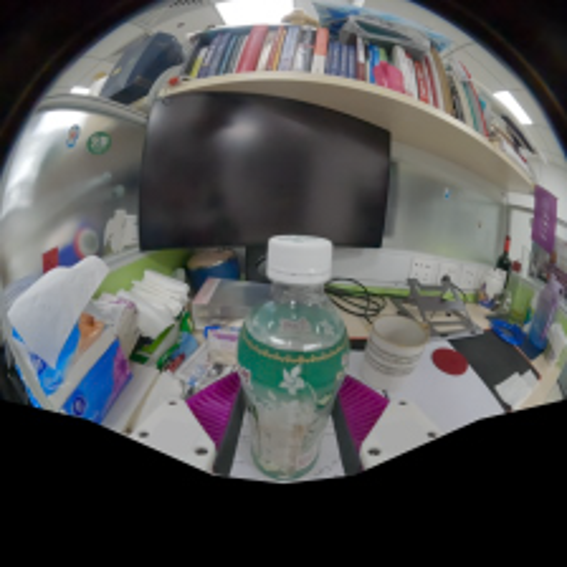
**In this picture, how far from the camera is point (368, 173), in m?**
0.439 m

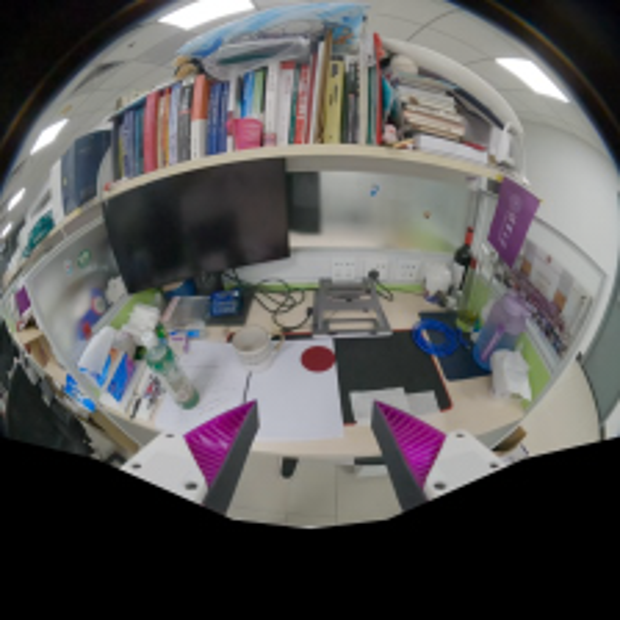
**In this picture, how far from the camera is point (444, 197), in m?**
0.658 m

